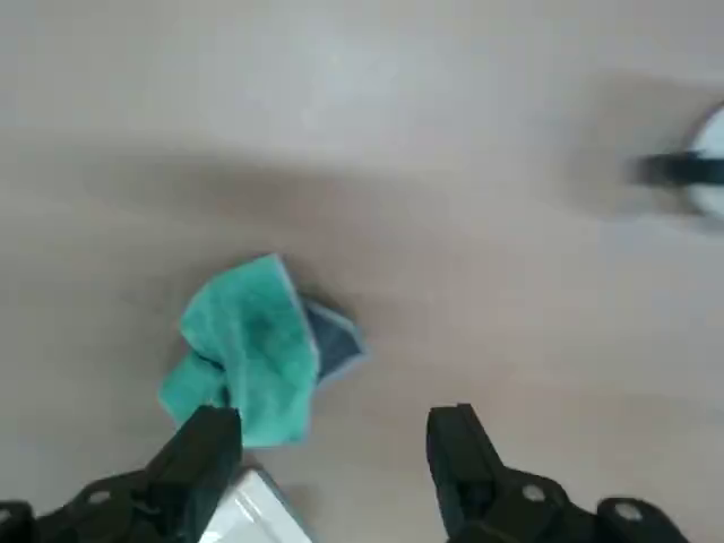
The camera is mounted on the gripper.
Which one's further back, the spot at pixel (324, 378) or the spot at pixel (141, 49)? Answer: the spot at pixel (324, 378)
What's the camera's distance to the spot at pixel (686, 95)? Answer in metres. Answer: approximately 0.30 metres
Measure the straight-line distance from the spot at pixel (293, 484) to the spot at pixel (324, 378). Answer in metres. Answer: approximately 0.11 metres
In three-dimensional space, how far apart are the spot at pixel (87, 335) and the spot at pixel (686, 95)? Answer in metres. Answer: approximately 0.44 metres
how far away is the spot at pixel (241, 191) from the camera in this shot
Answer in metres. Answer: approximately 0.28 metres
